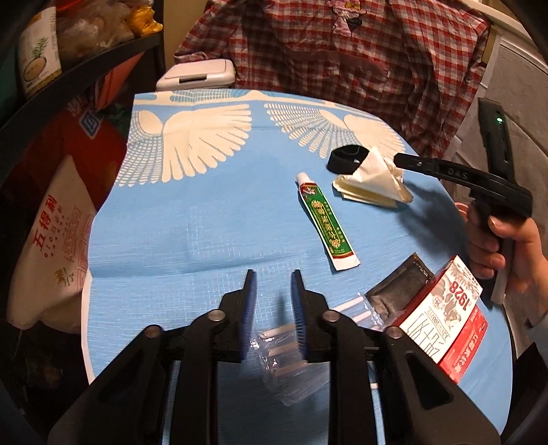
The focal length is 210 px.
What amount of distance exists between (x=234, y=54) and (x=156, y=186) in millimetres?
544

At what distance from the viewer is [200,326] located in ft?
0.228

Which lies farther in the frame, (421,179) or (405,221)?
(421,179)

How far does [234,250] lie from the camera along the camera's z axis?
164 millimetres

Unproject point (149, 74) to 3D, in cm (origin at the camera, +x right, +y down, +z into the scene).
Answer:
(-38.7, -46.1, 44.7)

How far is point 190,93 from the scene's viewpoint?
0.272 metres

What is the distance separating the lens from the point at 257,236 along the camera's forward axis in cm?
17.6

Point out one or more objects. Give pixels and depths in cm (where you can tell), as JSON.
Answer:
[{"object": "clear plastic bag", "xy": [291, 363]}, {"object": "white lidded bin", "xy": [199, 73], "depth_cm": 38.1}, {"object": "dark foil wrapper", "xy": [401, 284], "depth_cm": 16.8}, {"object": "black dish", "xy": [345, 159], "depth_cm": 24.1}, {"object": "plaid shirt", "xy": [343, 58], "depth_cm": 44.5}, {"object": "green tube", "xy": [325, 222], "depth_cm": 19.5}]

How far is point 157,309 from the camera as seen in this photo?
128 millimetres

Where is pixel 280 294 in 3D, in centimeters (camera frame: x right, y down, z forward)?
(0.4, 5.3, 15.2)

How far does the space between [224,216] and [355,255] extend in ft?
0.400

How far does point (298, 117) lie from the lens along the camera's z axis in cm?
30.3

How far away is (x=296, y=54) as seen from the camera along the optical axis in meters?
0.475

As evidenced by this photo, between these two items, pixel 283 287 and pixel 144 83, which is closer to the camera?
pixel 283 287

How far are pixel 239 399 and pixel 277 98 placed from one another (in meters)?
0.388

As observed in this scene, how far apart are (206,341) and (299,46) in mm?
692

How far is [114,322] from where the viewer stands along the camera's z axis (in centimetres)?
11.1

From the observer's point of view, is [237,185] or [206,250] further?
[237,185]
